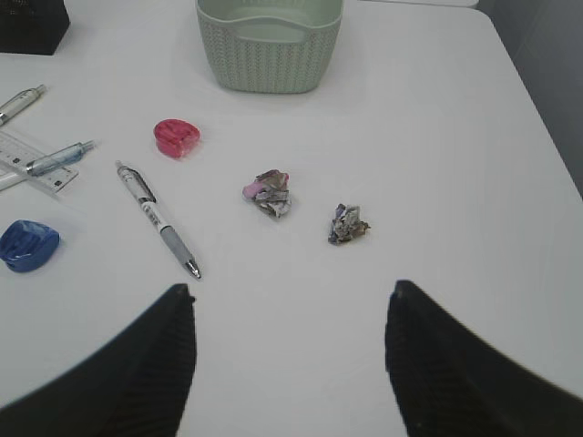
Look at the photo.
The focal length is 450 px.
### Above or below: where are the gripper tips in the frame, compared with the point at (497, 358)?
above

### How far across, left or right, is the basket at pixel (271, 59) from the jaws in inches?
0.4 left

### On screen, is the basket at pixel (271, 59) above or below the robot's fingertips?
above

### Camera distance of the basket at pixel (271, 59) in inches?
18.1

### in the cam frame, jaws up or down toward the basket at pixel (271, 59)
up

